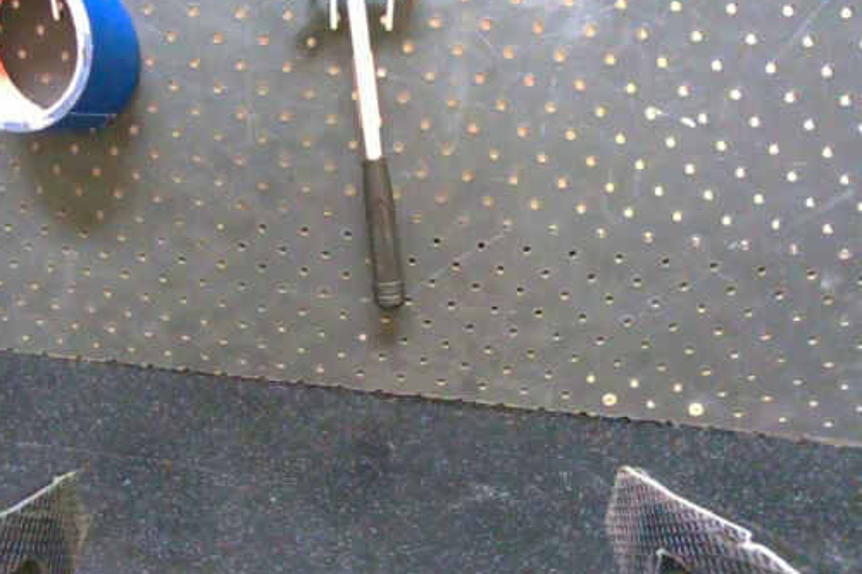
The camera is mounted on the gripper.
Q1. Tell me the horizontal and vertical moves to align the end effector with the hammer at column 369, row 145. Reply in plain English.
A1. Lining up the fingers on the hammer at column 369, row 145 means moving them 0.7 centimeters right and 0.7 centimeters up.

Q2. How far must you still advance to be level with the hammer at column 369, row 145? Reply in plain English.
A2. The gripper's remaining advance to be level with the hammer at column 369, row 145 is 23.0 centimeters.

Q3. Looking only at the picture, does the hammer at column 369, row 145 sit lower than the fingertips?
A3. No.

